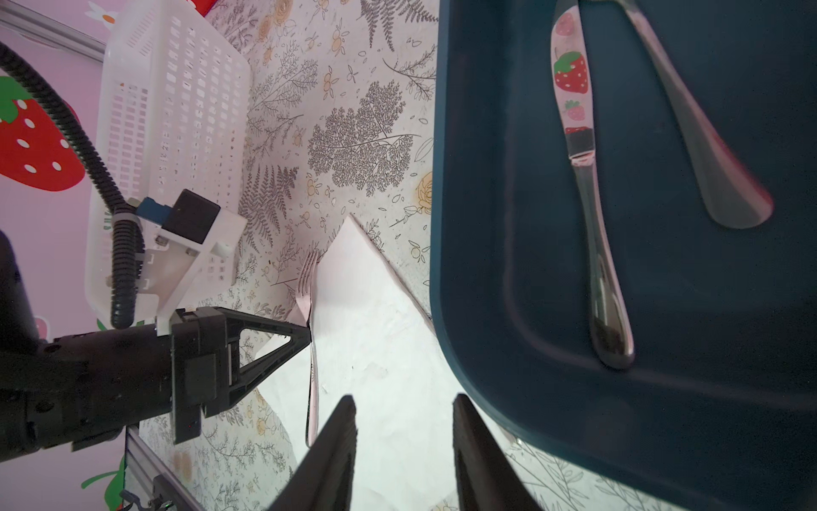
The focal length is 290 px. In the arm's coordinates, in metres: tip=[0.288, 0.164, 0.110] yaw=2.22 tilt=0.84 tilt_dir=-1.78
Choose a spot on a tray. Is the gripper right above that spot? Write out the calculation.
Tray: pixel (486, 265)
Where the gripper would land: (494, 356)
Gap right in the picture: about 0.005 m, after correcting for the viewing angle (in raw pixels, the point is left of the landing spot)
Gap up in the picture: about 0.049 m
Picture right, in the arm's axes = (cos(yaw), sin(yaw)) = (cos(2.22), sin(2.22)) = (-0.605, 0.797)
Picture up, in the arm's axes = (-sin(yaw), cos(yaw)) = (-0.797, -0.605)
Move = gap right * picture right + gap up * picture up = 0.005 * (-0.605, 0.797) + 0.049 * (-0.797, -0.605) = (-0.042, -0.026) m
Target = tip + move = (0.288, 0.164) + (-0.042, -0.026) = (0.246, 0.138) m
Distance to move = sqrt((-0.042)^2 + (-0.026)^2) = 0.049 m
Lined up (within 0.02 m)? 0.049 >= 0.02, so no
